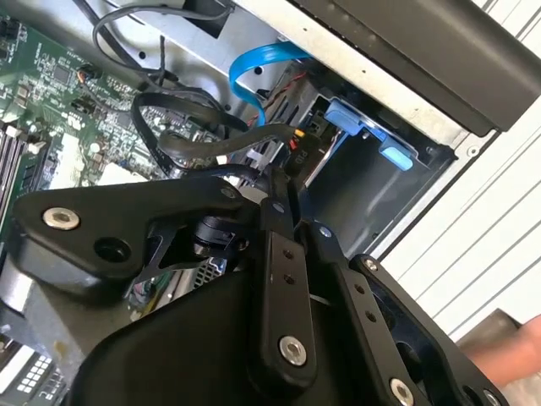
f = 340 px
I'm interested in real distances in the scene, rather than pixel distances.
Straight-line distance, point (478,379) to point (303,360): 54 mm.
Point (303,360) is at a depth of 66 mm.
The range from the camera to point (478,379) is 86 mm.
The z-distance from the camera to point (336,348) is 81 mm.
